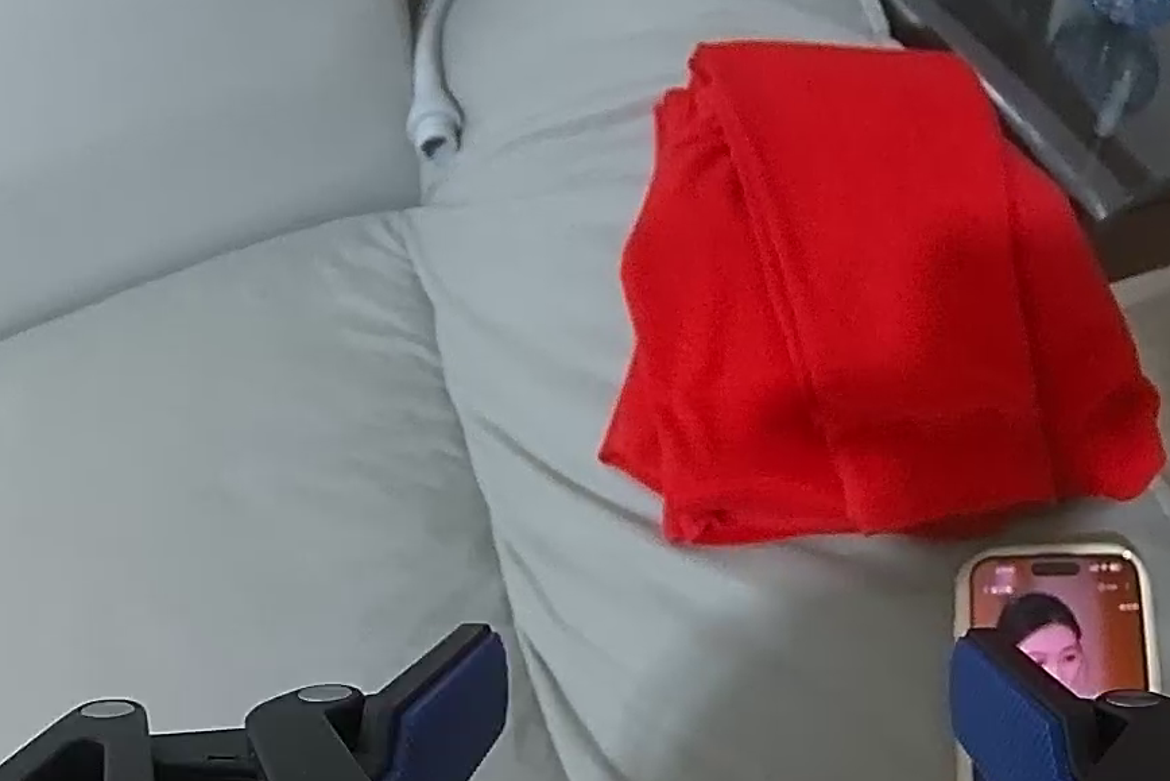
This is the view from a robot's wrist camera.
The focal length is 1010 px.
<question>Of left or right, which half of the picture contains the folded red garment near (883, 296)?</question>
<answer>right</answer>
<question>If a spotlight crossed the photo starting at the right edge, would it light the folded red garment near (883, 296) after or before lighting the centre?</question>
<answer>before</answer>
